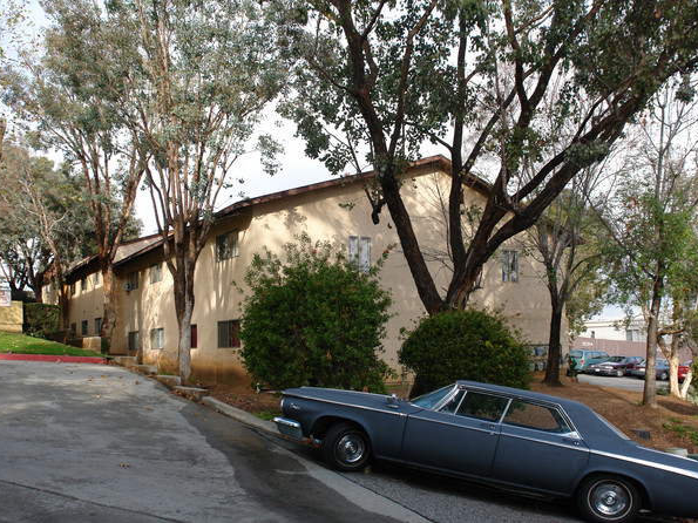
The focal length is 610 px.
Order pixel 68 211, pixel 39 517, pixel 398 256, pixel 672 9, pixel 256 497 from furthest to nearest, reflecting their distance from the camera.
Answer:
pixel 68 211 → pixel 398 256 → pixel 672 9 → pixel 256 497 → pixel 39 517

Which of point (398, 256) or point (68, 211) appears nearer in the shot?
point (398, 256)

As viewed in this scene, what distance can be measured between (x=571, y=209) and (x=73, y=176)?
21.3 meters

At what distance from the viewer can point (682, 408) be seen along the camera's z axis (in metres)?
17.0

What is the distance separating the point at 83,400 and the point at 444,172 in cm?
1419

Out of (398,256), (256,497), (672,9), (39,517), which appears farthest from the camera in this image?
(398,256)

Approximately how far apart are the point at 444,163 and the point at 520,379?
11.7 m

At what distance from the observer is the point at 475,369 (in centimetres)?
989

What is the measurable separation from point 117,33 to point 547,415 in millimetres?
13166

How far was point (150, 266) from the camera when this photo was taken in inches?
983

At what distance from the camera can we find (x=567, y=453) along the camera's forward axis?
6782 millimetres

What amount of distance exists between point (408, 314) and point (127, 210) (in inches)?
450

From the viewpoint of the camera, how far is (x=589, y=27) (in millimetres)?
10465

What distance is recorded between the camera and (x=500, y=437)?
22.8ft

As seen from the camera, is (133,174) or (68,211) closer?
(133,174)

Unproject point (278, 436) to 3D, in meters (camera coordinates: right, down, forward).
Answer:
(-1.06, 2.65, 9.28)

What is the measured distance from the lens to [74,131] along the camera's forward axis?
2195cm

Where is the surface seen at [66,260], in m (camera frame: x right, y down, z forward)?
(-15.72, -0.03, 34.23)

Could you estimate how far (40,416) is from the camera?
8.65 meters

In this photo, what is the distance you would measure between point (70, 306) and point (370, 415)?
109 ft

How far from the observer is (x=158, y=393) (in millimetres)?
11940

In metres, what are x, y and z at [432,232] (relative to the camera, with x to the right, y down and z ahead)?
(2.80, -0.97, 20.68)
